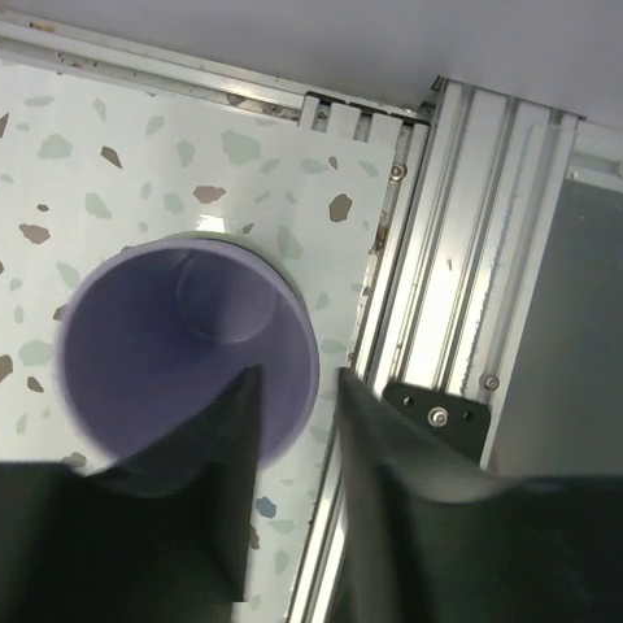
Lateral offset direction of the aluminium rail near x=462, y=287 relative to the TCP: left or right? Answer: Right.
I need the approach-axis distance from the fingertips to the aluminium rail near x=462, y=287. Answer: Approx. 0.150 m.
